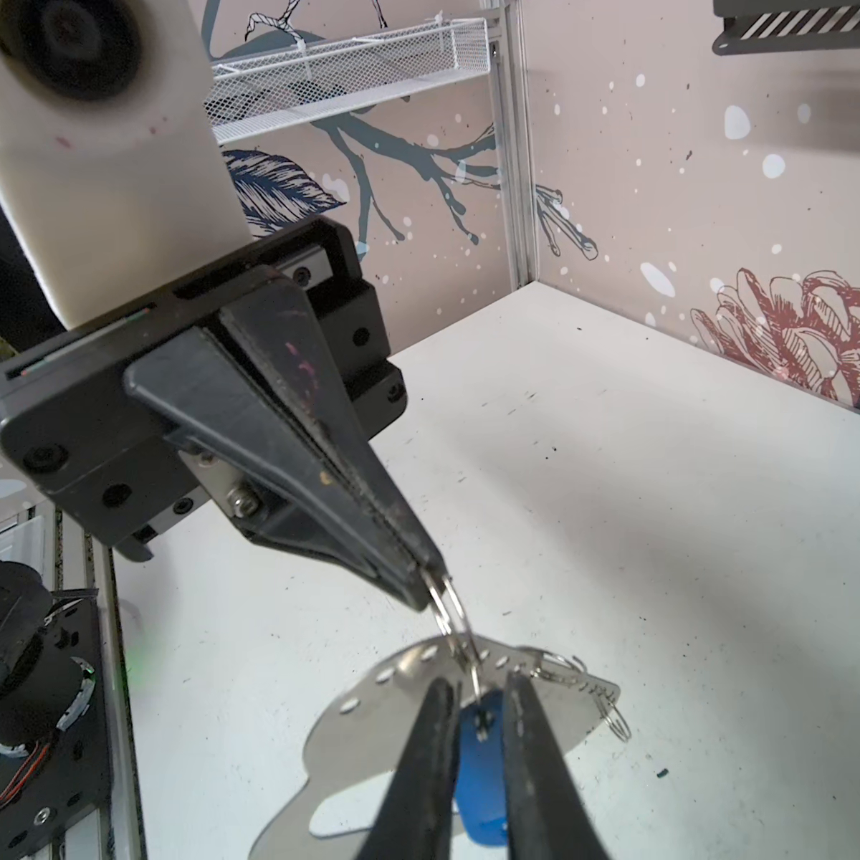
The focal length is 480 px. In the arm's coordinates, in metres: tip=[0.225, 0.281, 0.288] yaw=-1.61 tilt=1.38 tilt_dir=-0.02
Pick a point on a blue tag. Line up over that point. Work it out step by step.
Blue tag: pixel (489, 783)
Where the gripper would land: (475, 703)
Offset right in the picture: about 0.001 m
Offset up in the picture: about -0.012 m
Picture right, in the arm's axes = (cos(yaw), sin(yaw)) = (cos(-1.61), sin(-1.61)) = (-0.039, -0.999)
Picture up, in the arm's axes = (-sin(yaw), cos(yaw)) = (0.999, -0.039)
Move = offset right * picture right + offset up * picture up = 0.001 * (-0.039, -0.999) + (-0.012) * (0.999, -0.039) = (-0.012, -0.001) m
Target = tip + move = (0.225, 0.281) + (-0.012, -0.001) = (0.213, 0.280) m
Length of the move = sqrt((-0.012)^2 + (-0.001)^2) = 0.012 m
Lined up before moving (within 0.02 m)? 0.012 < 0.02, so yes
